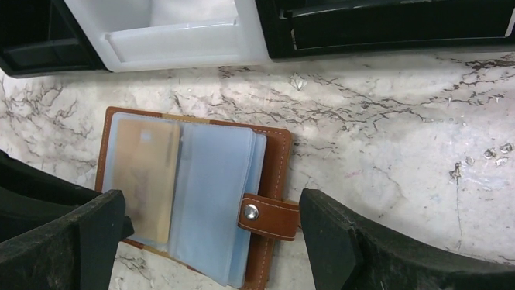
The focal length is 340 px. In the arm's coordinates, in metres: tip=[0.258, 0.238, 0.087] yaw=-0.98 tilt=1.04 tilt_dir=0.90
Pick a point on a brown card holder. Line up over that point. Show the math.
Brown card holder: pixel (274, 226)
Going straight down, the gripper lands at: (259, 193)
Gap right in the picture ≈ 0.009 m
Gap up in the picture ≈ -0.018 m
Picture right, in the arm's axes = (cos(yaw), sin(yaw)) = (cos(-0.98), sin(-0.98)) = (0.557, -0.830)
Picture up, in the arm's axes = (-sin(yaw), cos(yaw)) = (0.830, 0.557)
Move = gap right × picture right + gap up × picture up = 0.009 × (0.557, -0.830) + (-0.018) × (0.830, 0.557) = (-0.010, -0.017) m
Goal = tip + move = (0.258, 0.238) + (-0.010, -0.017) = (0.248, 0.221) m
Distance to move = √((-0.010)² + (-0.017)²) = 0.01972 m
Lined up before moving (within 0.02 m)? 0.01972 < 0.02, so yes
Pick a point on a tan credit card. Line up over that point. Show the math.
Tan credit card: pixel (146, 137)
Going straight down, the gripper lands at: (259, 193)
Gap right in the picture ≈ -0.091 m
Gap up in the picture ≈ 0.040 m
Picture right, in the arm's axes = (cos(yaw), sin(yaw)) = (cos(-0.98), sin(-0.98)) = (0.557, -0.830)
Picture up, in the arm's axes = (-sin(yaw), cos(yaw)) = (0.830, 0.557)
Move = gap right × picture right + gap up × picture up = -0.091 × (0.557, -0.830) + 0.040 × (0.830, 0.557) = (-0.017, 0.098) m
Goal = tip + move = (0.258, 0.238) + (-0.017, 0.098) = (0.241, 0.336) m
Distance to move = √((-0.017)² + 0.098²) = 0.099 m
Lined up before moving (within 0.02 m)? 0.099 ≥ 0.02, so no
